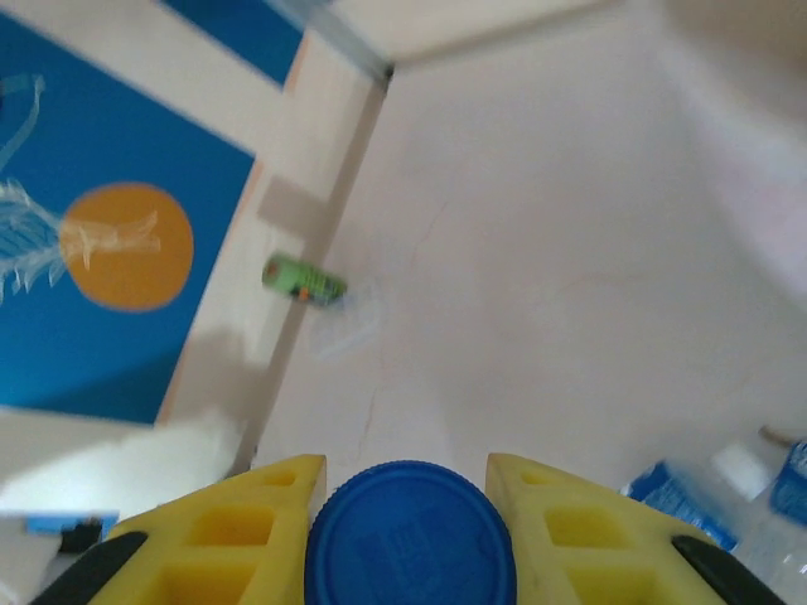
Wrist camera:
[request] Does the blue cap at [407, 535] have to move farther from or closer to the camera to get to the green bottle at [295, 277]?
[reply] Farther.
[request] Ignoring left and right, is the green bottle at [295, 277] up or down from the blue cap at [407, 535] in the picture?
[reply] Up.
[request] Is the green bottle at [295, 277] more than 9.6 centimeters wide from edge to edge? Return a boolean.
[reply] False
